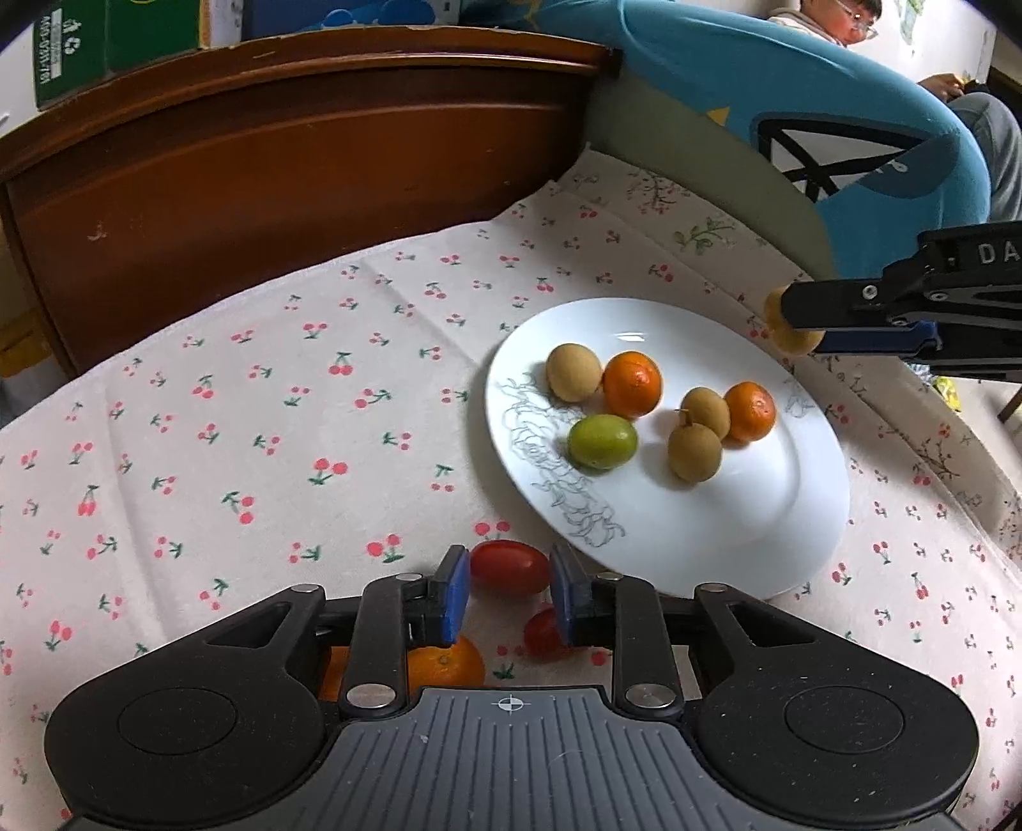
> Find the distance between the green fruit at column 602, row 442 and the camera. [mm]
It's about 202 mm away.
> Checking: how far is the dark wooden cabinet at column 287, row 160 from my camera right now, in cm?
About 24.7 cm from the camera.
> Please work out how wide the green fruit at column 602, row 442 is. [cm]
Around 3.2 cm across.
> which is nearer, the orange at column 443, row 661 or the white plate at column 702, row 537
the orange
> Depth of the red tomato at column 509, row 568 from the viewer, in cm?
About 15.4 cm.
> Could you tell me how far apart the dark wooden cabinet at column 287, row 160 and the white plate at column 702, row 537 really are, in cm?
The distance is about 32.6 cm.
